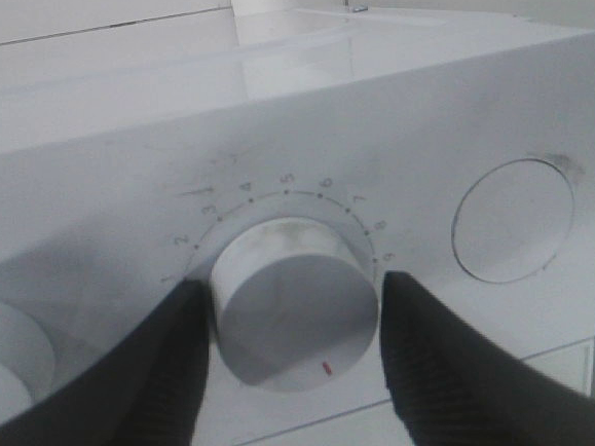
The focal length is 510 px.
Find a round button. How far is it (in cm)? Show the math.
Position in the image: (513, 220)
Endpoints: (463, 270), (562, 172)
Size in the image = √((562 - 463)² + (270 - 172)²) = 139 px
Actual size ≈ 3.5 cm
Depth = focal length · actual size / size in the image = 510 · 3.5 / 139 = 12.8 cm
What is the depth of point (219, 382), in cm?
13.3
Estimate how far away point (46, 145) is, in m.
0.105
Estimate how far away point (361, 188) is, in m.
0.122
